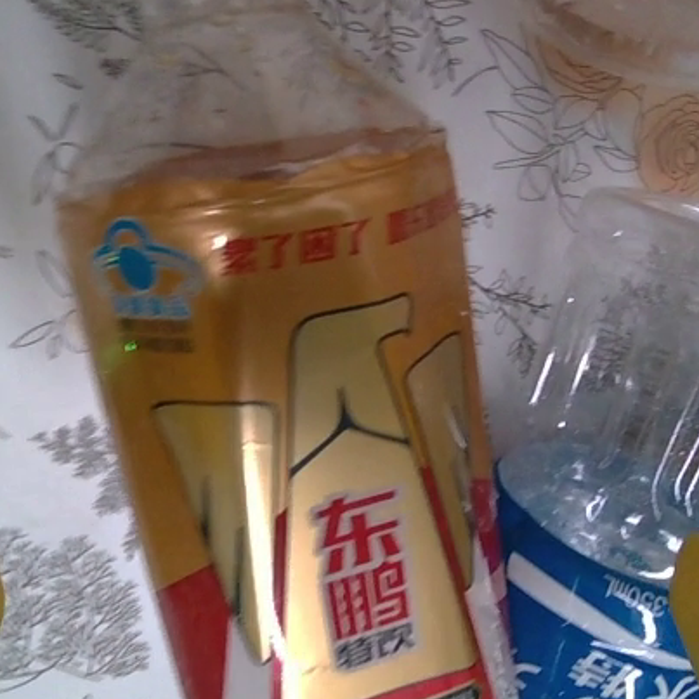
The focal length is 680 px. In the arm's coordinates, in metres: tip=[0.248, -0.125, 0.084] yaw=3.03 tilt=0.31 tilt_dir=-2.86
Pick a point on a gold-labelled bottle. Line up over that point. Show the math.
Gold-labelled bottle: at (283, 425)
Where the gripper would land: (322, 541)
Offset right in the picture: about -0.004 m
Offset up in the picture: about 0.020 m
Picture right, in the arm's axes = (cos(yaw), sin(yaw)) = (cos(3.03), sin(3.03)) = (-0.994, 0.111)
Picture up, in the arm's axes = (-sin(yaw), cos(yaw)) = (-0.111, -0.994)
Move = offset right * picture right + offset up * picture up = -0.004 * (-0.994, 0.111) + 0.020 * (-0.111, -0.994) = (0.002, -0.020) m
Target = tip + move = (0.248, -0.125) + (0.002, -0.020) = (0.250, -0.145) m
Distance to move = sqrt(0.002^2 + (-0.020)^2) = 0.02010 m
Lined up before the move (within 0.02 m)? 0.02010 >= 0.02, so no
